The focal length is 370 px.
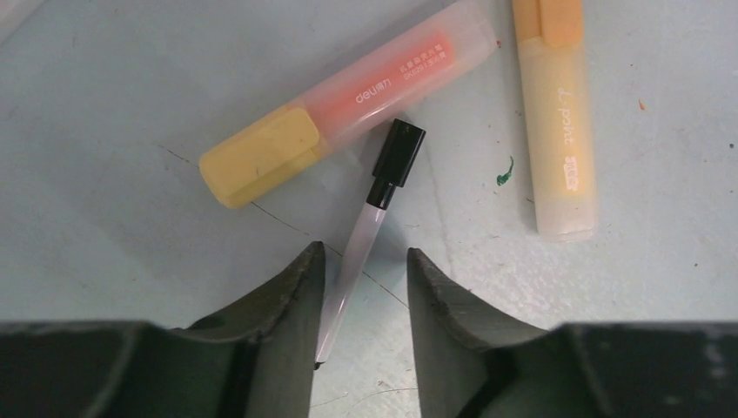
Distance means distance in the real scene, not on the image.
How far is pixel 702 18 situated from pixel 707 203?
7.5 centimetres

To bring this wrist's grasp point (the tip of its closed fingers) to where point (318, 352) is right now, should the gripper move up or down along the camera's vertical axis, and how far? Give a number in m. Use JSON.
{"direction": "down", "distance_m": 0.039}

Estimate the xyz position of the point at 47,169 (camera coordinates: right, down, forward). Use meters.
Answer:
(-0.125, -0.016, 0.143)

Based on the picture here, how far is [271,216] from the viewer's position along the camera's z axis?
150mm

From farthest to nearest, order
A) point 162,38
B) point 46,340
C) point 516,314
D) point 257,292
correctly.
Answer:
point 516,314 > point 162,38 > point 257,292 > point 46,340

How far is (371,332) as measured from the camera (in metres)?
0.158

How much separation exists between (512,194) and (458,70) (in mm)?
55

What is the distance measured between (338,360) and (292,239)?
5.6cm

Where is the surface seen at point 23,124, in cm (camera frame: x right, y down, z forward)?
(-13.1, -3.3, 14.0)

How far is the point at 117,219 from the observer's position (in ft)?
0.481

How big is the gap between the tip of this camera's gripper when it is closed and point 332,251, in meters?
0.015

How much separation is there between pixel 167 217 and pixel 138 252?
0.75 inches

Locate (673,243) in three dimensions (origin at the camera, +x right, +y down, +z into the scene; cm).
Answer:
(13.1, 1.4, 16.0)

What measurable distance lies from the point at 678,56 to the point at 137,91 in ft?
0.701

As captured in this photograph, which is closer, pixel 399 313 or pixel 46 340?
pixel 46 340

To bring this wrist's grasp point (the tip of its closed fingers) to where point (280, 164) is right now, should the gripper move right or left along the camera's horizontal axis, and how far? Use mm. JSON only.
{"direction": "left", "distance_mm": 30}

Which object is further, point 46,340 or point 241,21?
point 241,21

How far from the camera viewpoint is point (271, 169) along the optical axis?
0.132m

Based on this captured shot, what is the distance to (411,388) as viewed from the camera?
0.162 meters

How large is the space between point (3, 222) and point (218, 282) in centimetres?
8.5

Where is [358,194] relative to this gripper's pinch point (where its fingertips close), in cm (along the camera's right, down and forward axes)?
(-0.4, -2.4, 0.1)

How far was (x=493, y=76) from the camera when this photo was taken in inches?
5.80

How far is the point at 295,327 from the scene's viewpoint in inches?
3.37

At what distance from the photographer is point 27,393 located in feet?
0.100

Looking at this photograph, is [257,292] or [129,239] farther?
[129,239]

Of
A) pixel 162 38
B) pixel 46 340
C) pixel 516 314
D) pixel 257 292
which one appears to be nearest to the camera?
pixel 46 340

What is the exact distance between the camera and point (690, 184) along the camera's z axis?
0.516 feet
